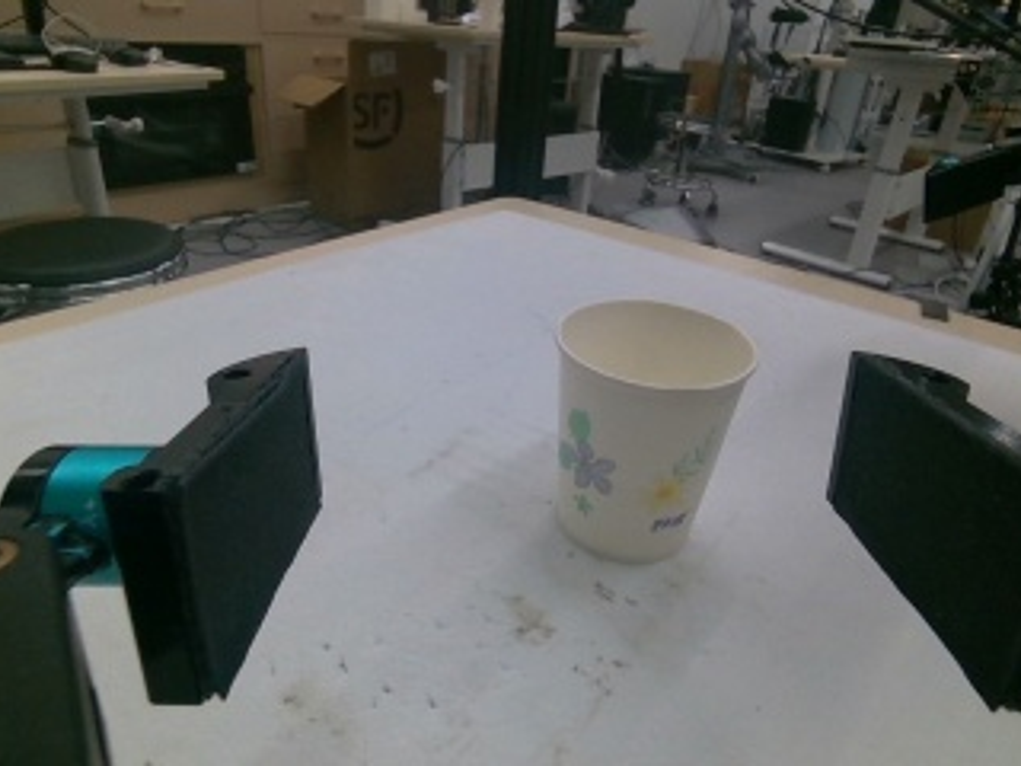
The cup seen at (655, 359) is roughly 6 cm across.
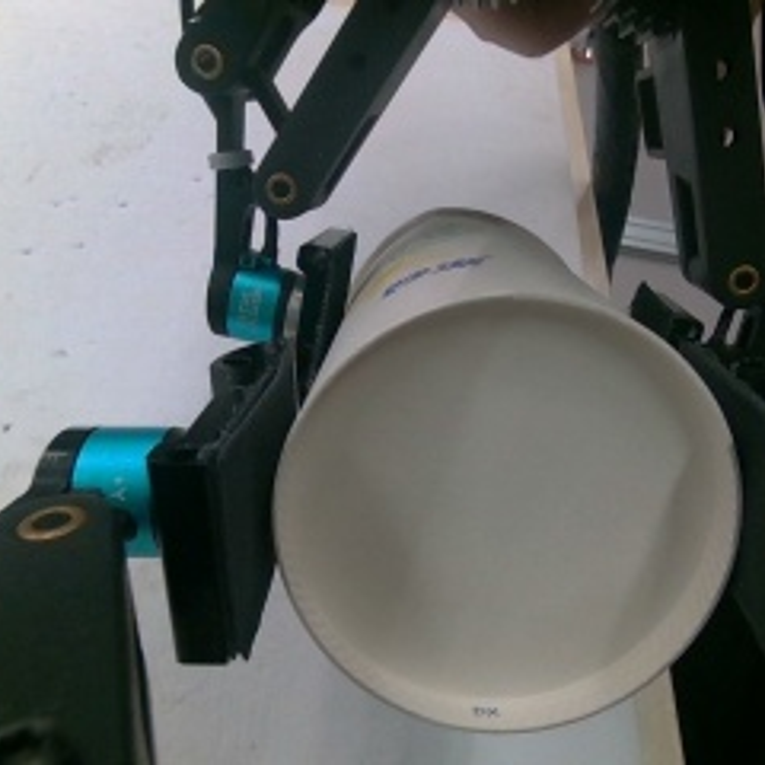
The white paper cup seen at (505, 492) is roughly 5 cm across.
